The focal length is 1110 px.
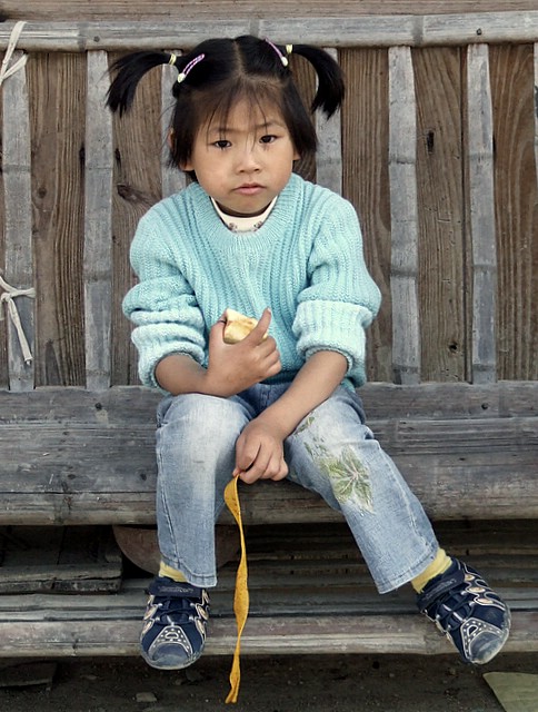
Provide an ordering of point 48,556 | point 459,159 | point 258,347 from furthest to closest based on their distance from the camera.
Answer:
point 459,159 → point 48,556 → point 258,347

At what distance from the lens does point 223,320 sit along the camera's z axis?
7.38 ft

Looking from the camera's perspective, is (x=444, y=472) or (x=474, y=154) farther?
(x=474, y=154)

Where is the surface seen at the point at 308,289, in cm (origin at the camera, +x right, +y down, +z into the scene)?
(9, -14, 240)

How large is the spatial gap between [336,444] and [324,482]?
8cm

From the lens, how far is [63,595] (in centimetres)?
249

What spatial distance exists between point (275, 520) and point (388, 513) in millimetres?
258

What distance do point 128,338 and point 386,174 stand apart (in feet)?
2.92

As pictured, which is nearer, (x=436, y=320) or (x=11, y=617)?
(x=11, y=617)

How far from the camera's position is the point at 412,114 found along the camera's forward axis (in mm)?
3135

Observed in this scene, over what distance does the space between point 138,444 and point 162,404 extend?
0.41 ft

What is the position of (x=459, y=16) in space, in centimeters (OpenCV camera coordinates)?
(54, -95, 312)

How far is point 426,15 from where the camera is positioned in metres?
3.21

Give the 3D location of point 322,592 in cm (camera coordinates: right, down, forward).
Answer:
(12, 53, 247)

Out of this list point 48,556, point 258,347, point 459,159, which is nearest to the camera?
point 258,347

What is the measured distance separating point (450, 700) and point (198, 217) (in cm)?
126

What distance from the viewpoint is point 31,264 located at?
10.4 ft

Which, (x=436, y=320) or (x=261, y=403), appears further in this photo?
(x=436, y=320)

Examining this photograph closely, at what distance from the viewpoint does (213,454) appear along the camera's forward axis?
84.0 inches

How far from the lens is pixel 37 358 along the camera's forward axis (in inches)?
128

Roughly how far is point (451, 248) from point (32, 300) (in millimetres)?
1226

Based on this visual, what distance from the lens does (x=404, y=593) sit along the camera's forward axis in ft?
7.93

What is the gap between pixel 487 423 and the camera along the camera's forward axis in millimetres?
2475
